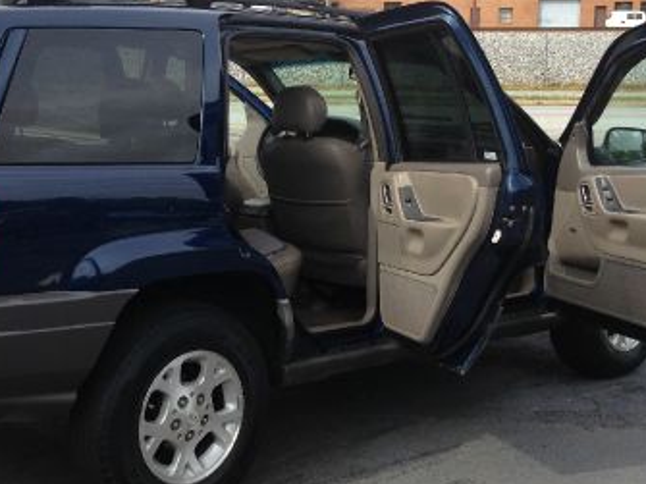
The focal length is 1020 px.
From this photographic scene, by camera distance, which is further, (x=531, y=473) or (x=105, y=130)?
(x=531, y=473)

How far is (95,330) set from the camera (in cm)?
331

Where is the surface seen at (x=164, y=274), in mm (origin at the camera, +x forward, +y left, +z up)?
(3459, 539, -112)

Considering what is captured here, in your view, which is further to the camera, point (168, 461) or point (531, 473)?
point (531, 473)

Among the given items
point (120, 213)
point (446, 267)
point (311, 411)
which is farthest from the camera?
point (311, 411)

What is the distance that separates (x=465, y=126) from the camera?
4.42m

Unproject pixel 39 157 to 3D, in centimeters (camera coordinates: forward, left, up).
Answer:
(324, 92, 27)

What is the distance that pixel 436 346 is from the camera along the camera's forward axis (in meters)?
4.19

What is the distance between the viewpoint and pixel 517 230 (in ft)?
13.7

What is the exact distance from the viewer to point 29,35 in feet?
10.8

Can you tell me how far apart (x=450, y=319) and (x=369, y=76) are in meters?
1.10

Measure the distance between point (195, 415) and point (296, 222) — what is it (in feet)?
4.70

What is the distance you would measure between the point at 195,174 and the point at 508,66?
3791cm

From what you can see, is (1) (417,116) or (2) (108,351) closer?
(2) (108,351)

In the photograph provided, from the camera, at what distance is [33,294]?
318 cm

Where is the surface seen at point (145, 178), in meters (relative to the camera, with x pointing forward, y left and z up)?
(3.43, 0.60, 0.22)

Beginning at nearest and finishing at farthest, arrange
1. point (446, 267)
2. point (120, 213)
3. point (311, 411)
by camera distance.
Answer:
1. point (120, 213)
2. point (446, 267)
3. point (311, 411)

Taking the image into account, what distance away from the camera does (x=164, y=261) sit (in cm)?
345

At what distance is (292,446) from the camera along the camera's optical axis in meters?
4.50

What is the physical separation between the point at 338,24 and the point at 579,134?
146 cm

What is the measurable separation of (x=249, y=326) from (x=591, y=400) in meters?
2.19

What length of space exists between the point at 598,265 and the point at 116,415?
2.49 m

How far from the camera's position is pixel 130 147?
3.47 meters
